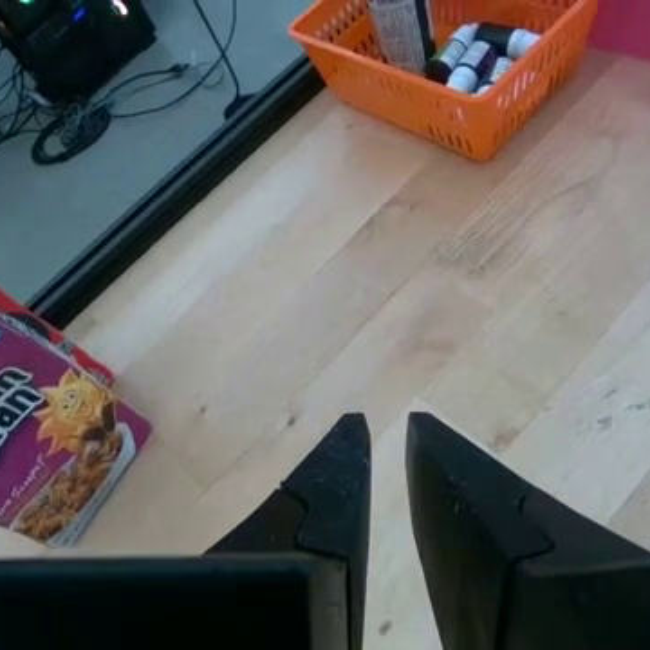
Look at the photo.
For horizontal centring in the image, the orange basket at (470, 123) has to move to the left.
The vertical direction in the image that takes the gripper away from the orange basket at (470, 123) is down.
